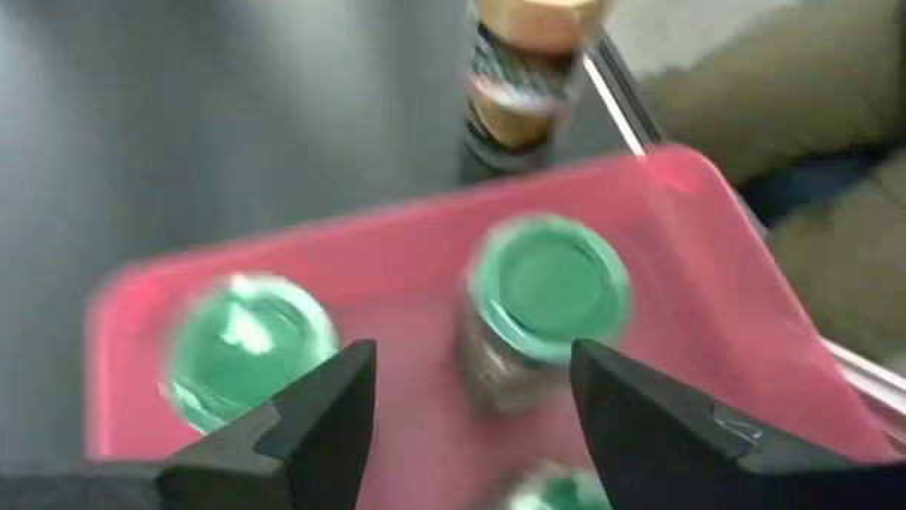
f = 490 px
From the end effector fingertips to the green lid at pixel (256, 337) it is 2.5 inches.
